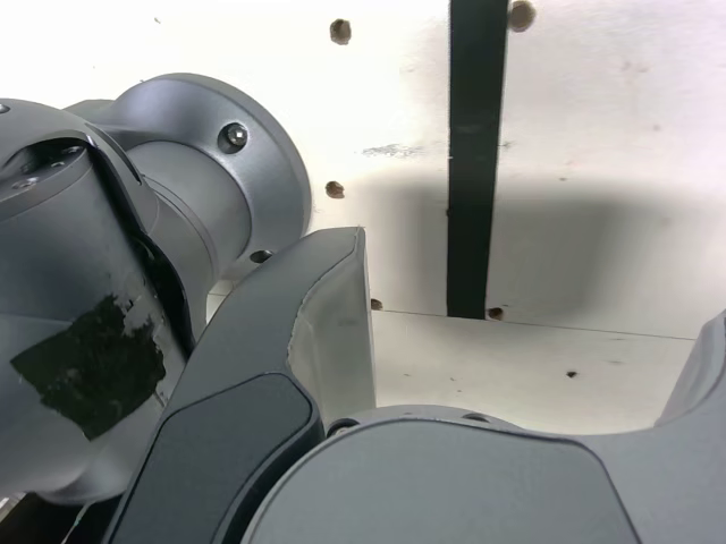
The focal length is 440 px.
The distance from the camera to the black strip near [478, 158] is 18.4 cm.
The actual distance between the black strip near [478, 158] and pixel [581, 116] is close to 4.0 cm.
The distance between the lens and pixel [605, 77] is 15.6 cm.
